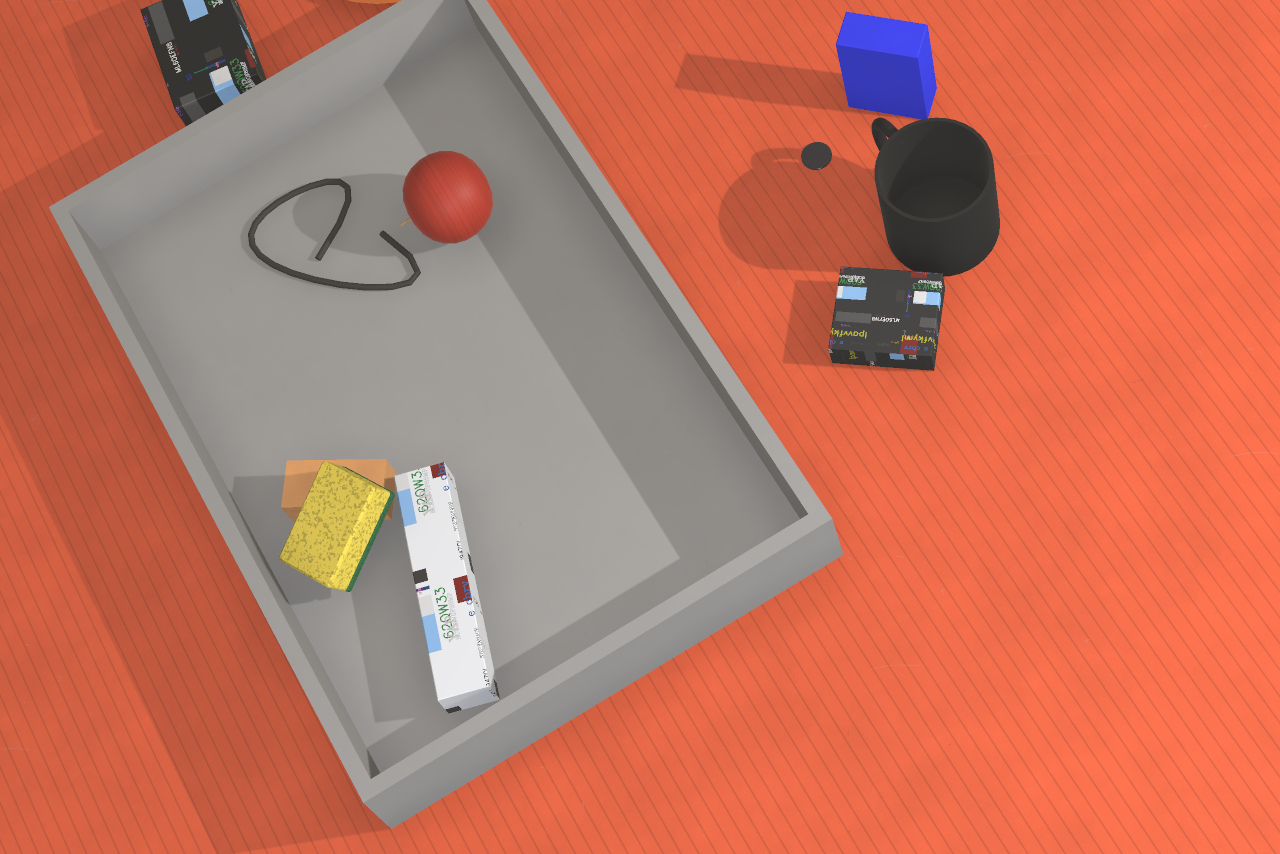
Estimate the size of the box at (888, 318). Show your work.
Physical size ≈ 8.3 cm
Edges: (834, 314), (940, 322)
Apparent size = √((940 - 834)² + (322 - 314)²) = 106 px
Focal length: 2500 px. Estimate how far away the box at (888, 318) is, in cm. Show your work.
Depth = focal length · physical size / apparent size = 2500 · 8.3 / 106 = 195.8 cm
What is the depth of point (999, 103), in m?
2.036
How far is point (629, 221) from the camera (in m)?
1.969
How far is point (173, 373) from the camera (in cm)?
207.3
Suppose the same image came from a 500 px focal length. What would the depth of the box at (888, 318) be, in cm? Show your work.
Depth = focal length · physical size / apparent size = 500 · 8.3 / 106 = 39.2 cm
